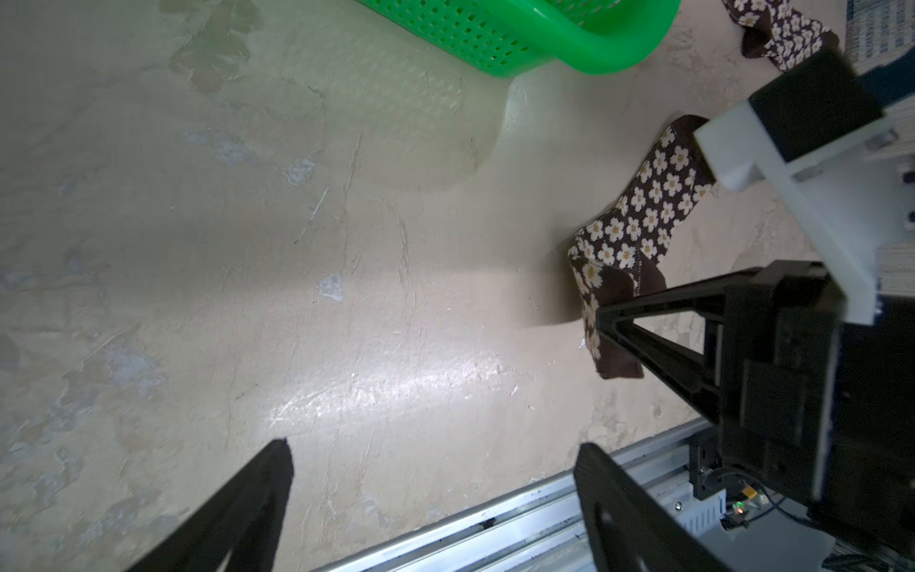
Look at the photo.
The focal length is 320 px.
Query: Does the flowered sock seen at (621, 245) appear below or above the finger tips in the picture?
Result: Above.
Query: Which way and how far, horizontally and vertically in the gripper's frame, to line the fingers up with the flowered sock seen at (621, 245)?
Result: Right by 167 mm, down by 21 mm.
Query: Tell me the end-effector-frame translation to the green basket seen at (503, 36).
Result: Right by 34 mm, up by 121 mm, forward by 158 mm.
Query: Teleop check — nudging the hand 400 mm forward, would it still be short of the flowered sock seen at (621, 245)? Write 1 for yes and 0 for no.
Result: 0
